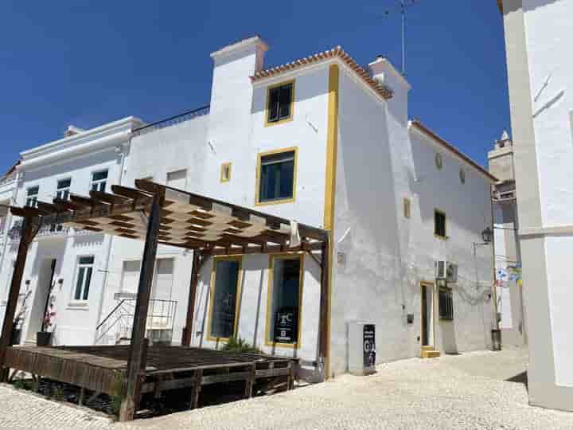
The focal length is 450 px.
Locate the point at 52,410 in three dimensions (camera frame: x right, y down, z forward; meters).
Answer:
(-3.53, 2.95, 6.80)

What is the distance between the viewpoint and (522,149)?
8211mm

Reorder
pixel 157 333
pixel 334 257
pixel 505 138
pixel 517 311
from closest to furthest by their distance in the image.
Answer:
pixel 334 257 < pixel 157 333 < pixel 517 311 < pixel 505 138

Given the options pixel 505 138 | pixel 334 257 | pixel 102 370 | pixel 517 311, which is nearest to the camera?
pixel 102 370

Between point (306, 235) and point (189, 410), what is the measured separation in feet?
13.9

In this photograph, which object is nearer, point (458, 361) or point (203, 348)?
point (203, 348)

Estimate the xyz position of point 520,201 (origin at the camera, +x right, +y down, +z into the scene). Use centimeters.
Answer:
(421, -25, 809)

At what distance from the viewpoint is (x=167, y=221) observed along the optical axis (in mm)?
9016

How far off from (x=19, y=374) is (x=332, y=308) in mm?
7074

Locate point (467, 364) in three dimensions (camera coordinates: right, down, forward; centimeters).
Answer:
(504, 416, 1254)

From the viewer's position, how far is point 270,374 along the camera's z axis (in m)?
8.54

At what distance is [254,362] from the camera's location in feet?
27.1

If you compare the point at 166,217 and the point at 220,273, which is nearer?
the point at 166,217

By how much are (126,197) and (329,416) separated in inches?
185

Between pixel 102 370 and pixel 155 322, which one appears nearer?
pixel 102 370

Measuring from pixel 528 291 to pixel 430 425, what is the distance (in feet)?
9.77

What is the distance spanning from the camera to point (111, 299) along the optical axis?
48.2 ft

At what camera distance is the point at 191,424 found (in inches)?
243

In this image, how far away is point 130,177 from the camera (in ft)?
52.1

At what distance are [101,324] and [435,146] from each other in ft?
42.5

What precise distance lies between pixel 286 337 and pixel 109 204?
196 inches

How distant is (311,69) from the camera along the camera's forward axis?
468 inches

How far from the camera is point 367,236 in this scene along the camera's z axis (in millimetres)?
11930
